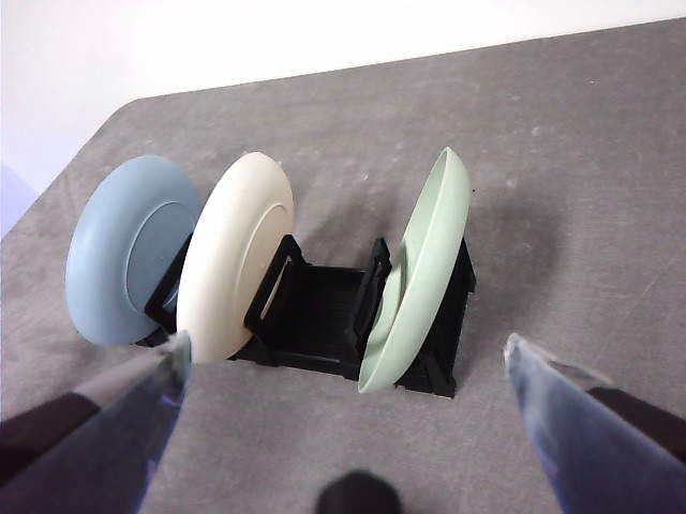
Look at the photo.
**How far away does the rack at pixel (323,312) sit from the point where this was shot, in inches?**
It's 19.6 in away.

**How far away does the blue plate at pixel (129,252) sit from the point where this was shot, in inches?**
It's 16.8 in away.

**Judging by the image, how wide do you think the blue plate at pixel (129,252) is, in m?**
It measures about 0.095 m.

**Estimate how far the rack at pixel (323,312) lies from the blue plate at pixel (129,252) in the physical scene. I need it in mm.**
Somewhere around 191 mm.

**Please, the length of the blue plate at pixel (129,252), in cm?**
About 18.2 cm, I think.

